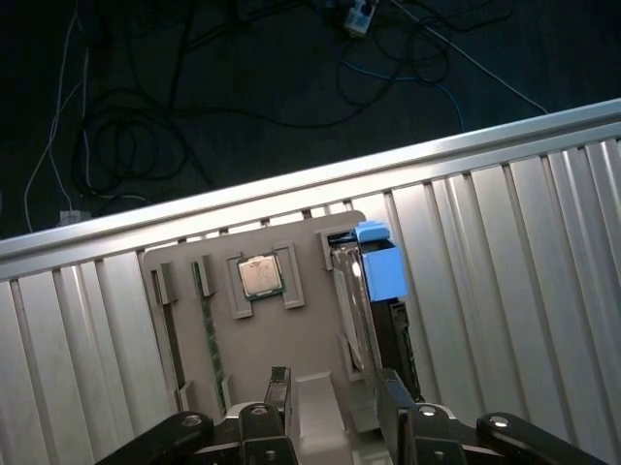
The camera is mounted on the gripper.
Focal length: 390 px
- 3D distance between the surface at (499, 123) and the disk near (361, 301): 123.3 cm
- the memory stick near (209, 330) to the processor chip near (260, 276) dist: 6.4 cm
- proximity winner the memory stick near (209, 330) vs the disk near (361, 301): the disk
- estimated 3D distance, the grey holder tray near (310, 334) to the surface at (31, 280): 26.4 cm
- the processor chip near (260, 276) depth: 34.0 cm
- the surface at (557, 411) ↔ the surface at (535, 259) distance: 14.6 cm
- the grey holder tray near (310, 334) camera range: 35.0 cm
